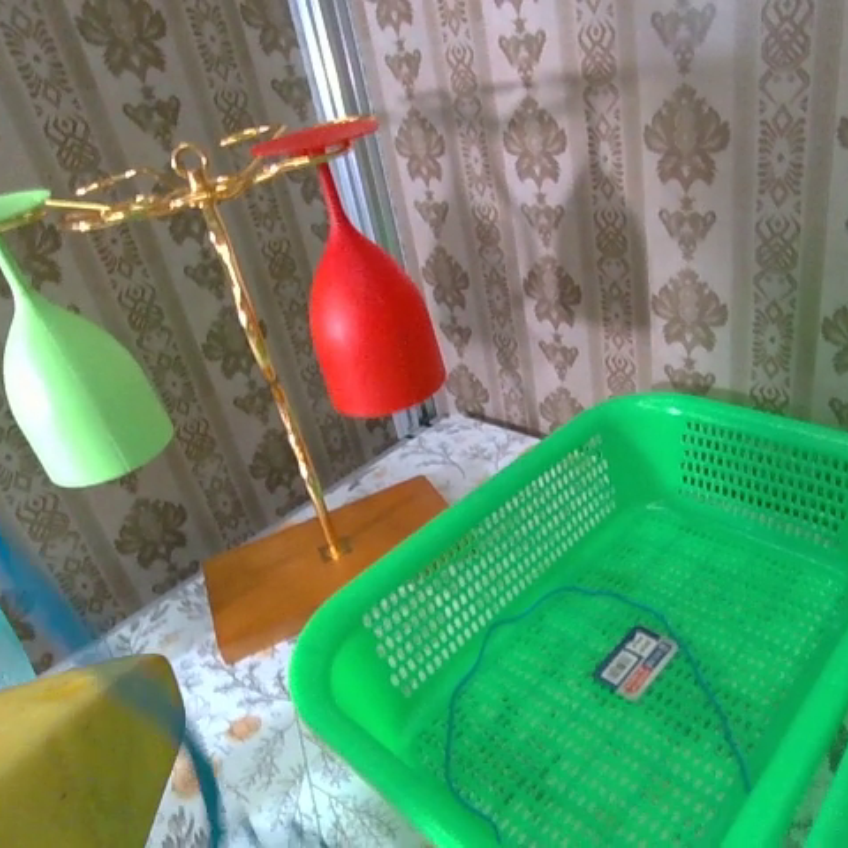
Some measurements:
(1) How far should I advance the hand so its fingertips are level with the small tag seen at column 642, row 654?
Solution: Around 0.280 m forward.
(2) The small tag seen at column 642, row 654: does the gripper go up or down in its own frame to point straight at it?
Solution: Shift down.
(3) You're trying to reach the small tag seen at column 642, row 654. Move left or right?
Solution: Right, judging by the image.
